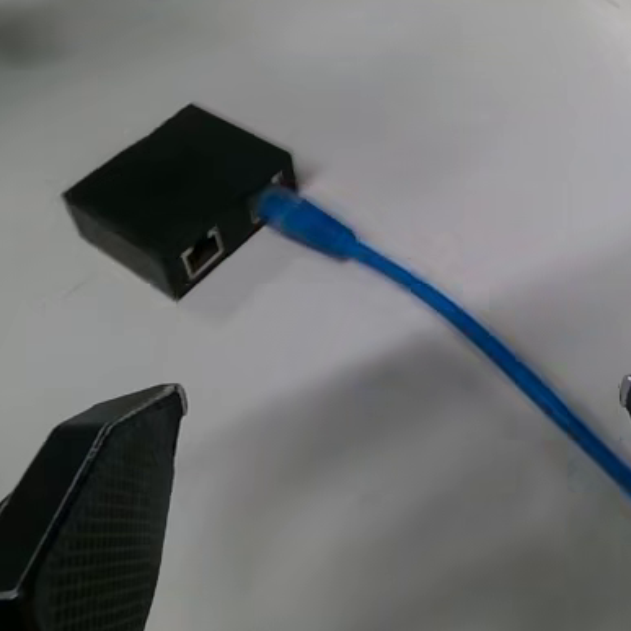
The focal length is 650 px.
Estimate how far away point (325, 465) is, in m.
0.151
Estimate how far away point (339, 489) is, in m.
0.148
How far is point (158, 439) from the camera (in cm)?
8.9
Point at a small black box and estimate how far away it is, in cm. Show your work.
Location: (165, 207)
Endpoints: (110, 255), (249, 134)
Size in pixels = √((249 − 110)² + (255 − 134)²) = 184 px
Physical size ≈ 5.6 cm
Distance = focal length × physical size ÷ size in pixels = 650 × 5.6 ÷ 184 = 19.8 cm
